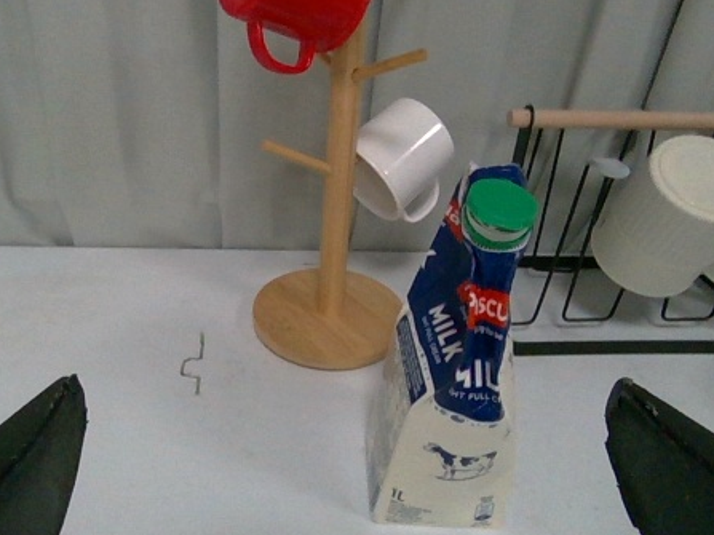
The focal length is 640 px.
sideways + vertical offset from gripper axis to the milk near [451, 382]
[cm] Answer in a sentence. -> It's 7.2 centimeters to the right and 13.0 centimeters down in the gripper's frame.
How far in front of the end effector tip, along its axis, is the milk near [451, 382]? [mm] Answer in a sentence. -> Depth-wise, along the approach, the milk near [451, 382] lies in front of the fingers by 145 millimeters.
